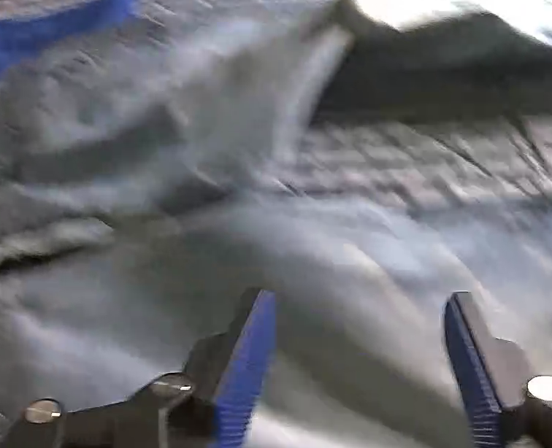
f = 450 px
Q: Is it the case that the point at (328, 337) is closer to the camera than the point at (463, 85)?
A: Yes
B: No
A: A
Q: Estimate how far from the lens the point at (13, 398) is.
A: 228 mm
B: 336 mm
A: A
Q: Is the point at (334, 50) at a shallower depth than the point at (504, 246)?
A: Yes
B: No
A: B
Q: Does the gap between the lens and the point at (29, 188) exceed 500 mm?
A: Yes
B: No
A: B
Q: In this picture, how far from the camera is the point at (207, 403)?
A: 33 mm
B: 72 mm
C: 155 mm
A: B
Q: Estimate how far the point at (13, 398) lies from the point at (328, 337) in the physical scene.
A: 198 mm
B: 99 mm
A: A
